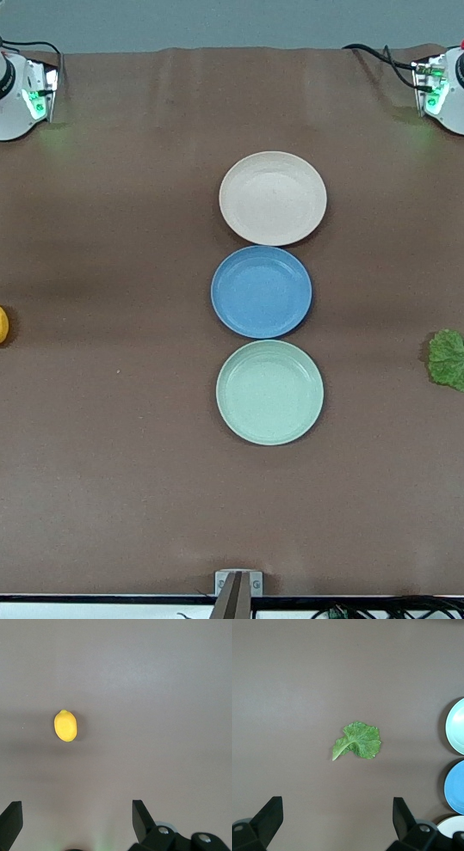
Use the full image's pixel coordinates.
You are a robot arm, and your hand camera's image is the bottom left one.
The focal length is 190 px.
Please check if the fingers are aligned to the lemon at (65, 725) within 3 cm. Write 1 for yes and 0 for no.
0
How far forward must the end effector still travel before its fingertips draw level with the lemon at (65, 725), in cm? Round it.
35
